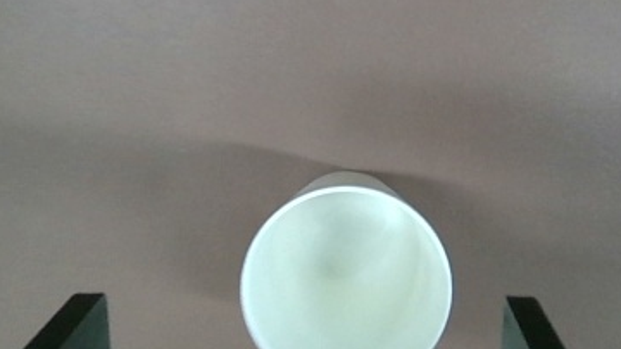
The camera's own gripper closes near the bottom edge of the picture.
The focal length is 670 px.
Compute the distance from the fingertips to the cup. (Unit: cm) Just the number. 16.2
